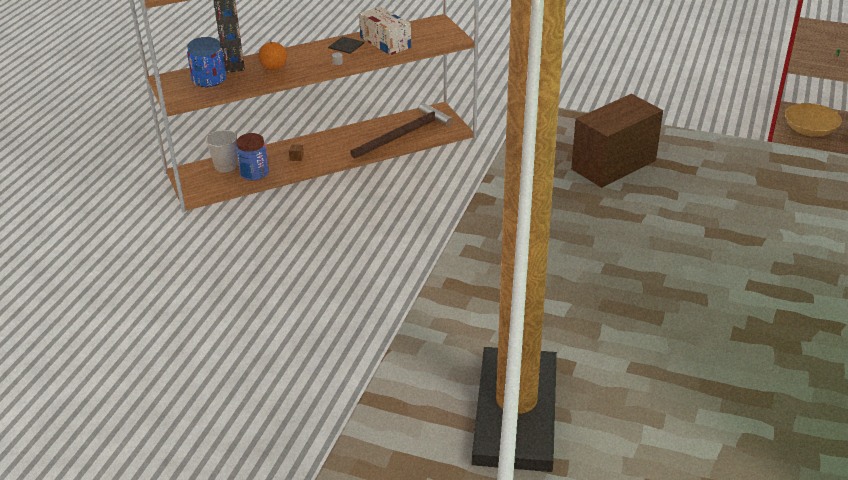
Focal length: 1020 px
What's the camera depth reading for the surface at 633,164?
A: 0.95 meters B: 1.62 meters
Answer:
A: 0.95 meters
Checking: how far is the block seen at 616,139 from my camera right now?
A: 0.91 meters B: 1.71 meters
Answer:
A: 0.91 meters
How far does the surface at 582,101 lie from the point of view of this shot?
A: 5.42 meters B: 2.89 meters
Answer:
B: 2.89 meters
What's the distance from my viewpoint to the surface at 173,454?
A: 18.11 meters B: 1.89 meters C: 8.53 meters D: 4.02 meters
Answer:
B: 1.89 meters
